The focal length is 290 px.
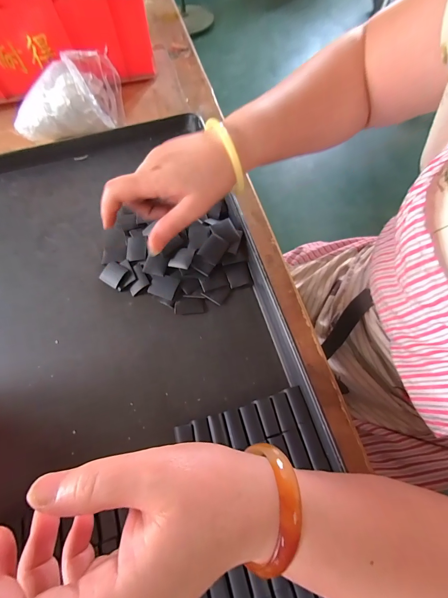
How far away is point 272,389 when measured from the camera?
28.2cm

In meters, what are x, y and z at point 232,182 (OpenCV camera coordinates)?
(0.008, -0.107, 0.267)

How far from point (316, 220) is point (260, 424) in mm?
1244

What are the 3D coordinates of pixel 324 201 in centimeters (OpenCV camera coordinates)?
(45.3, -43.7, 130.5)

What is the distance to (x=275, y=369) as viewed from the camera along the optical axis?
0.29 m

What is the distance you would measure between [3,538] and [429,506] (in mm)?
251

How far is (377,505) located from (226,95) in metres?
2.08

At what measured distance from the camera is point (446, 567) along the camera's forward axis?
0.535ft

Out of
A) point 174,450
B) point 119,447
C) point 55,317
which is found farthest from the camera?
point 55,317

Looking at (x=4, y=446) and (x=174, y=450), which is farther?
(x=4, y=446)

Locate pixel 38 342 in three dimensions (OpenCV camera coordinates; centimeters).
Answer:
(-20.1, 4.7, 31.3)

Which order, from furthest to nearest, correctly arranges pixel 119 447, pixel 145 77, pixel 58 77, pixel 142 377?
1. pixel 145 77
2. pixel 58 77
3. pixel 142 377
4. pixel 119 447

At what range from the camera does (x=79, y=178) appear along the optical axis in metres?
0.41

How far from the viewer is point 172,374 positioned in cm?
29.3

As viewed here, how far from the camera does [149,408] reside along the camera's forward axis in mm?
280

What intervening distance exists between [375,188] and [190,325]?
52.90 inches

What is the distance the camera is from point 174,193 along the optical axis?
25.2 centimetres

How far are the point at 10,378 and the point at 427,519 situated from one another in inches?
14.74

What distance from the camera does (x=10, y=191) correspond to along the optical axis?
0.41 metres

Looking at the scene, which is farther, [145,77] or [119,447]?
[145,77]

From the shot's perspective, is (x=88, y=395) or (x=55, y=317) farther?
(x=55, y=317)

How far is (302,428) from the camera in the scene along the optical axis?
25.8 cm

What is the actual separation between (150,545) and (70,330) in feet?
0.83
